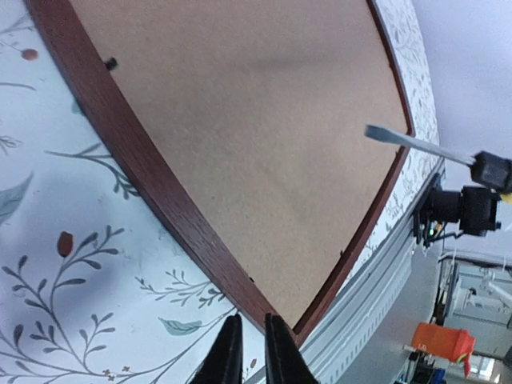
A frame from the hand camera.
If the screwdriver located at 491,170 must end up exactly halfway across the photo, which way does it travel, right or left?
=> Left.
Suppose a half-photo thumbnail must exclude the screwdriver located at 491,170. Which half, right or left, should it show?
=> Left.
